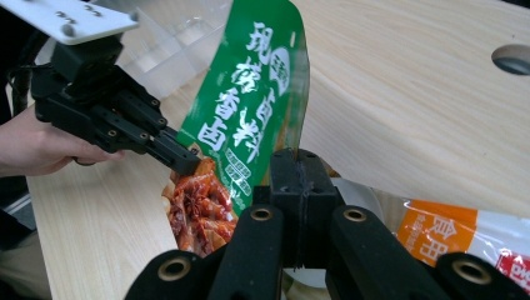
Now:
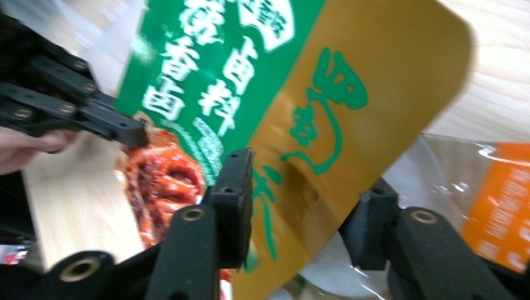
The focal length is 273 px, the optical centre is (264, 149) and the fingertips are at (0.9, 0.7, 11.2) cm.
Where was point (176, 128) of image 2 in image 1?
[217, 157]
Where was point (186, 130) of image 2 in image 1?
[221, 159]
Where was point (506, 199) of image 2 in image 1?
[414, 231]
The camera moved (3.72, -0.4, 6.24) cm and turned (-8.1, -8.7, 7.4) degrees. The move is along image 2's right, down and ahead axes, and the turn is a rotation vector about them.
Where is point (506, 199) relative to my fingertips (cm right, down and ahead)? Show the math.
Match in image 1: (414, 231)
Lens distortion: small
Without the rotation = (414, 231) rotated by (8.1, 8.7, -7.4) degrees = (476, 173)
Disparity in x = 476 - 506 = -30 px
Pixels from centre = 476 - 264 = 212 px
Depth = (focal length * move right - pixels from centre * move ahead) / disparity = (273 * 3.72 - 212 * 6.24) / (-30) = (1015.56 - 1322.88) / (-30) = -307.32 / (-30) = 10.2 cm
Right of the camera = (x - centre x) * depth / focal length = (506 - 264) * 10.2 / 273 = 9.0 cm
Down from the camera = (y - centre y) * depth / focal length = (199 - 149) * 10.2 / 273 = 1.9 cm
Offset = (right, down, depth) - fingertips = (9.0, 1.9, 10.2) - (0.9, 0.7, 11.2) = (8.1, 1.2, -1.0) cm
Would closing now pinch that exact spot? no
